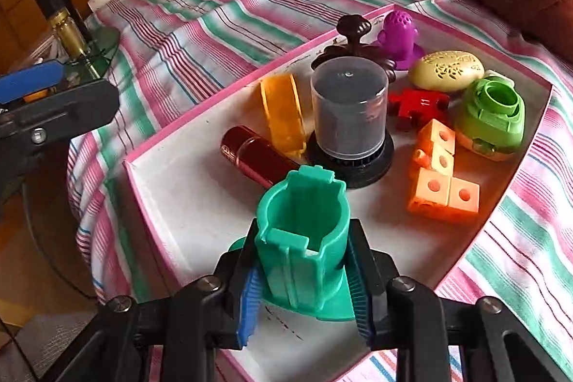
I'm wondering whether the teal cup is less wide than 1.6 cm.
no

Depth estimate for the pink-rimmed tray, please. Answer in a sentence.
The distance from the camera to the pink-rimmed tray is 16.8 cm.

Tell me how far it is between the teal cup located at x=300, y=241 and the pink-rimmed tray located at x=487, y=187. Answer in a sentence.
A straight line from the teal cup to the pink-rimmed tray would be 14.9 cm long.

